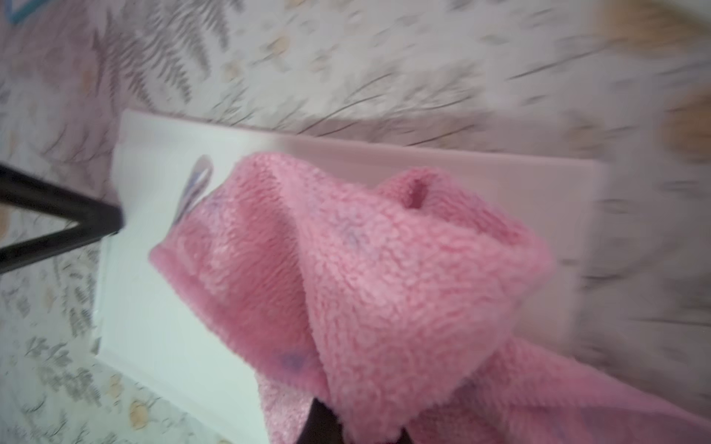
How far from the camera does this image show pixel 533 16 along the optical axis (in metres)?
0.09

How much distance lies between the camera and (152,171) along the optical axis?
168 millimetres

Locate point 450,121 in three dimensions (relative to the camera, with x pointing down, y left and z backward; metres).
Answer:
(-0.038, -0.041, -0.104)

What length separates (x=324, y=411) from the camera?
0.06 meters

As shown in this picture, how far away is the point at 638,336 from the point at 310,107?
152mm

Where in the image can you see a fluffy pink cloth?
(385, 269)

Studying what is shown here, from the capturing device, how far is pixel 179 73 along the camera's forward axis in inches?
6.40

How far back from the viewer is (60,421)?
0.644ft

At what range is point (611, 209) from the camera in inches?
3.33

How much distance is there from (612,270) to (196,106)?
21.5cm

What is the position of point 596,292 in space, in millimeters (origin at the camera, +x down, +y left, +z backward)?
(23, -84, -85)

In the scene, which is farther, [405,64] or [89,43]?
[89,43]

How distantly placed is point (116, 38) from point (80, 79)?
2.05 inches

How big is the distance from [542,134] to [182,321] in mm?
205

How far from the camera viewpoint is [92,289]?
189 mm

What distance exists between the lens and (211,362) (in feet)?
0.47

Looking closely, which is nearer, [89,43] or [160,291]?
[160,291]

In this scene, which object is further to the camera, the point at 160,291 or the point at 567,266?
the point at 160,291
